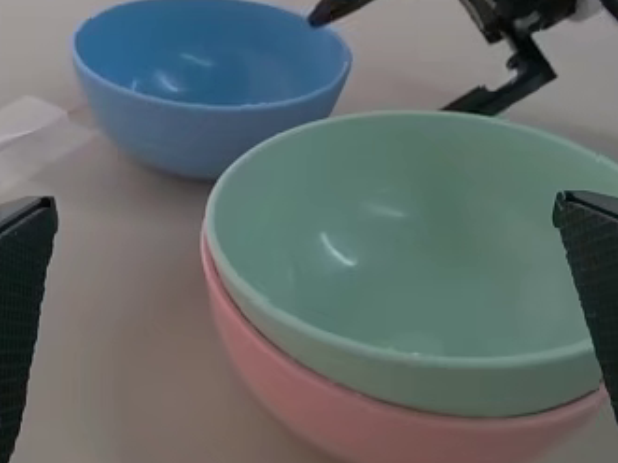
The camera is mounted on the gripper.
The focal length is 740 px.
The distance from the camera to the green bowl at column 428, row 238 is 29.7cm.
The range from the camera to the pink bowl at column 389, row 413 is 19.0cm.
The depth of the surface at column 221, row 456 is 23.6cm.
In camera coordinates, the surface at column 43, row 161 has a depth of 35.9cm.
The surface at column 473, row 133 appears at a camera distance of 28.5cm.
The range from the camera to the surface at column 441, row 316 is 28.5cm.
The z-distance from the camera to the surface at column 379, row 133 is 28.9cm.
